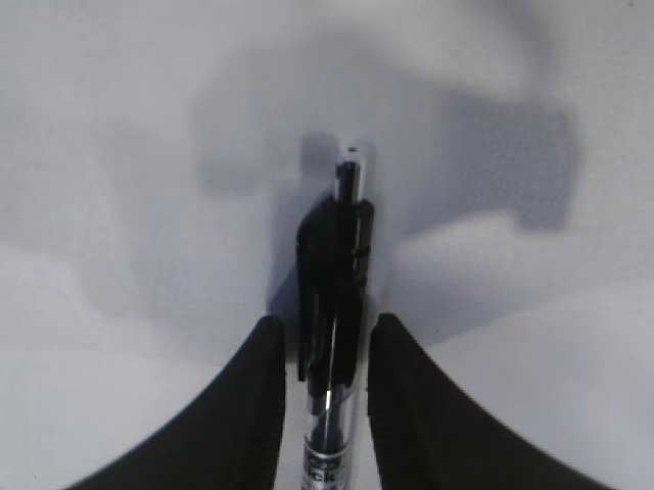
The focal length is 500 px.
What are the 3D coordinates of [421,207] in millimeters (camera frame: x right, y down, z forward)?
(20, -4, 107)

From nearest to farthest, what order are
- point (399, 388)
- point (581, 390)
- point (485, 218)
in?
point (399, 388)
point (485, 218)
point (581, 390)

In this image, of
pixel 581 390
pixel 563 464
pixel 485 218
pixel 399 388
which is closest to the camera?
pixel 563 464

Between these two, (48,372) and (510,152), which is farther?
(48,372)

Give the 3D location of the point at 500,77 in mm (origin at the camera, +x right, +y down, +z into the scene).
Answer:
(32, -28, 96)

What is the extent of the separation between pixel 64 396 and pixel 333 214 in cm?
8.9

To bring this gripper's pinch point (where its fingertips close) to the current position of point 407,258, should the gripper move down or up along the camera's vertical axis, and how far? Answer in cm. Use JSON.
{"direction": "up", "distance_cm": 1.8}

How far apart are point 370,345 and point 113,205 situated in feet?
0.208

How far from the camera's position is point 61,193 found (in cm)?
10.5

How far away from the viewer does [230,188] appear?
4.13 inches

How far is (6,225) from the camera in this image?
4.26 inches

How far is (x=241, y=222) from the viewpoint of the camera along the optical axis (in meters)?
0.108

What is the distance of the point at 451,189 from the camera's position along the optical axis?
0.106 meters

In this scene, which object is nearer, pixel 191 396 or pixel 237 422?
pixel 237 422

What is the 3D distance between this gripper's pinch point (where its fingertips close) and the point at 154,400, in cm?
4.9

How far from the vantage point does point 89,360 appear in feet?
0.411

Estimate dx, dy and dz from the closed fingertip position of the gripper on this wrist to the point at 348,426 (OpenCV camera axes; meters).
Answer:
(0.006, 0.026, 0.007)

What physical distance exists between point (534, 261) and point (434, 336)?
0.029 meters

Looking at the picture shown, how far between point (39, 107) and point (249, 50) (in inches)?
1.67

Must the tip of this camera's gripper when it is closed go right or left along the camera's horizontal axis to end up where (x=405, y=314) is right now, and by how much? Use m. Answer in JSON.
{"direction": "right", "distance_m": 0.019}

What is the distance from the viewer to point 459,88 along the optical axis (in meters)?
0.096

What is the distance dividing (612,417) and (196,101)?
13.2cm

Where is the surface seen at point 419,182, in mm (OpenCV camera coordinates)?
(19, -9, 105)

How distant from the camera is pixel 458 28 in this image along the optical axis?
9.2 centimetres

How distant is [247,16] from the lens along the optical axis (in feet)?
0.297

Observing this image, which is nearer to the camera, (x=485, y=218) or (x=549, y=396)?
(x=485, y=218)

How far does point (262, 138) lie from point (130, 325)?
2.25 inches
